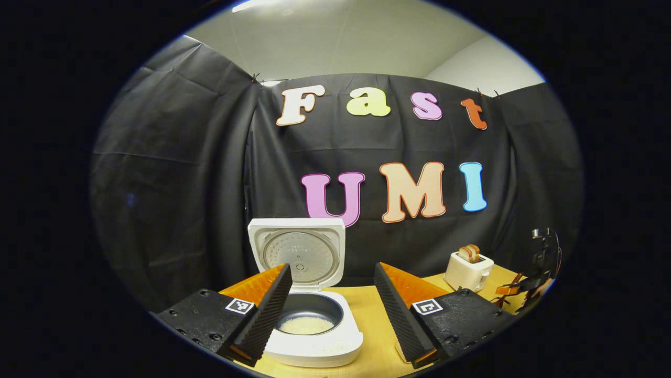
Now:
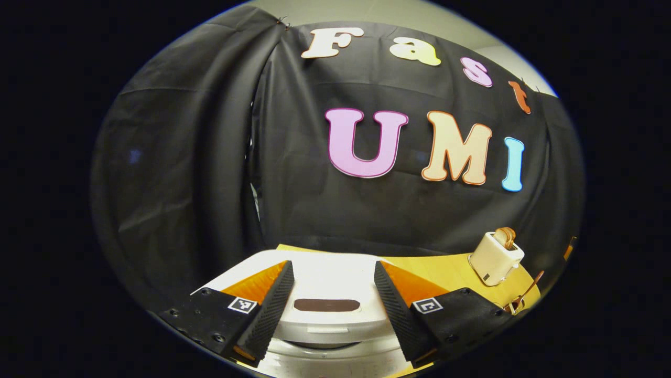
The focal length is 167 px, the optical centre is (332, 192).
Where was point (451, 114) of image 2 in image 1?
[401, 162]
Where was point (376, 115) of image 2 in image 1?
[339, 177]
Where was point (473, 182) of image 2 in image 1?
[433, 214]
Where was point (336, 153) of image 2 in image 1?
[313, 212]
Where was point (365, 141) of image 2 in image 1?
[334, 198]
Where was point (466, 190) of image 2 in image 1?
[428, 222]
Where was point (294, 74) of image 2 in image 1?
[272, 143]
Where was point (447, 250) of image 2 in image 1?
[426, 275]
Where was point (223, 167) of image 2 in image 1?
[226, 226]
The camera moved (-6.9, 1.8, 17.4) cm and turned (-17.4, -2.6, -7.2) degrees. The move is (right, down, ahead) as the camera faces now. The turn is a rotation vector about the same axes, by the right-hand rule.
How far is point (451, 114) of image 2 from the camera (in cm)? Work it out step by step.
In image 1: (401, 162)
Lens distortion: too large to triangulate
Depth by eye: about 45.2 cm
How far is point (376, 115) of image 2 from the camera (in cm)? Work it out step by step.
In image 1: (339, 177)
Lens distortion: too large to triangulate
Depth by eye: about 53.7 cm
